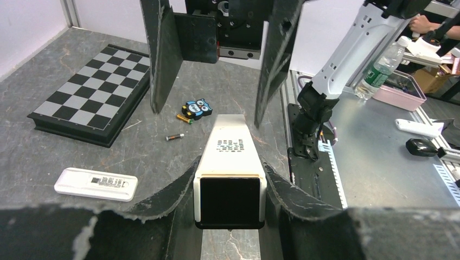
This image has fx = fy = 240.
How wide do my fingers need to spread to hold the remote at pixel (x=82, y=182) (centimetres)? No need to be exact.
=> The physical width of the remote at pixel (x=82, y=182) comes out to 5 cm.
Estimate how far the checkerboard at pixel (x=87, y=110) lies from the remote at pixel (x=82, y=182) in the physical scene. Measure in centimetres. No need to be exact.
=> Going straight from the remote at pixel (x=82, y=182) to the checkerboard at pixel (x=87, y=110) covers 17 cm.
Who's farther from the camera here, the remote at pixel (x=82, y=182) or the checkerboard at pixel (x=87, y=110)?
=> Looking at the remote at pixel (x=82, y=182) and the checkerboard at pixel (x=87, y=110), the one further back is the checkerboard.
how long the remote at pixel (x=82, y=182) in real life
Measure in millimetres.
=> The estimate for the length of the remote at pixel (x=82, y=182) is 132 mm.
